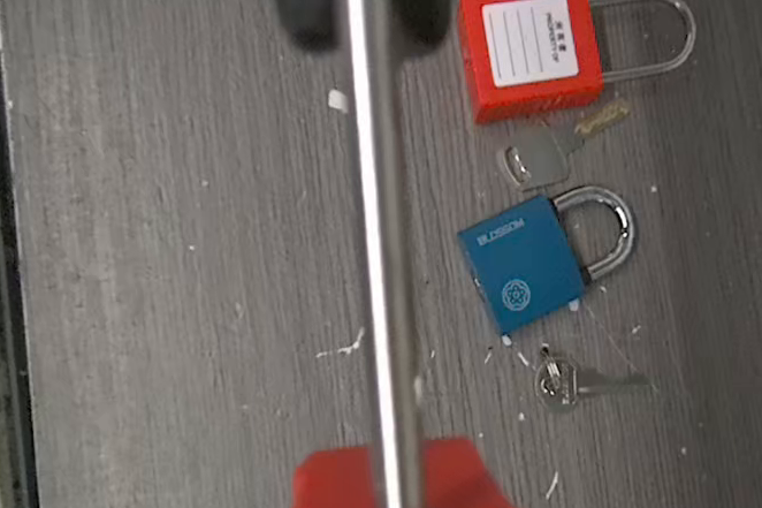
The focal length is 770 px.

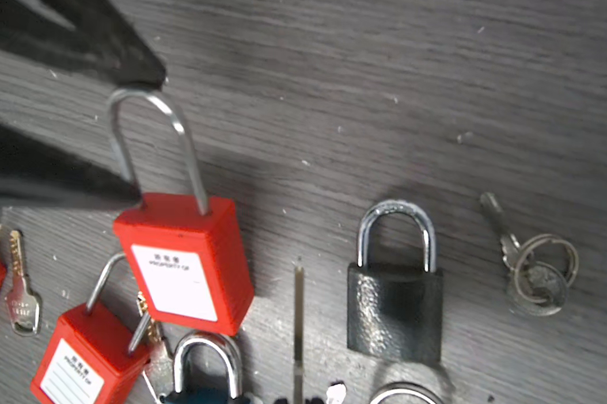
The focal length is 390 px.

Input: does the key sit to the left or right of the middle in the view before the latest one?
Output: right
